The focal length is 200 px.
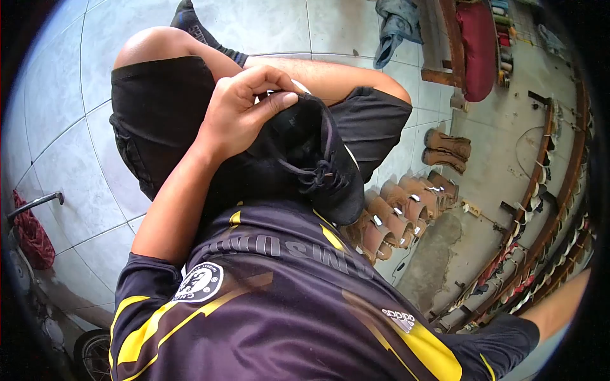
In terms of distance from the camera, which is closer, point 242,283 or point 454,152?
point 242,283

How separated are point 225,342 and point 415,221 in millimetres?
788

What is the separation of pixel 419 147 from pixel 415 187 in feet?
0.85

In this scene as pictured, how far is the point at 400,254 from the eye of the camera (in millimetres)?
1589

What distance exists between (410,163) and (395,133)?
2.282ft

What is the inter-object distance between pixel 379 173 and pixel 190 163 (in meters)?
0.77

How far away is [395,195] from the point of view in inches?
31.31

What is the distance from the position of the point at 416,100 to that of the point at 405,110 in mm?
635

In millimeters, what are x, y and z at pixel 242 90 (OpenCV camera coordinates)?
(-62, -97, 176)

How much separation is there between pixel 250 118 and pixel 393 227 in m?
0.67

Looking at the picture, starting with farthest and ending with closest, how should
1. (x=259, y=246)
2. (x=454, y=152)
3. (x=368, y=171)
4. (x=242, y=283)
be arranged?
(x=454, y=152) → (x=368, y=171) → (x=259, y=246) → (x=242, y=283)

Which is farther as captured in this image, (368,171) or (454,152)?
(454,152)

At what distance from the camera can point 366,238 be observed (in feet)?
2.05

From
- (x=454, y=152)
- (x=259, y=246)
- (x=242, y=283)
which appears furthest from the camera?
(x=454, y=152)

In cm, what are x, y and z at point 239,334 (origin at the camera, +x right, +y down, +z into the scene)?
(-4.8, 11.2, 10.9)

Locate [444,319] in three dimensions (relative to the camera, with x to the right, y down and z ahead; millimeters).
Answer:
(1837, 1757, 1592)

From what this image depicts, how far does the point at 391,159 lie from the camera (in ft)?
2.69

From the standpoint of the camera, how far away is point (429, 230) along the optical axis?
1671 mm

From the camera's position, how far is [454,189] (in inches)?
39.85

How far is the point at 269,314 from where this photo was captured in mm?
120

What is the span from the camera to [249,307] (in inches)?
4.76

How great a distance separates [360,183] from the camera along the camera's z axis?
0.34 m
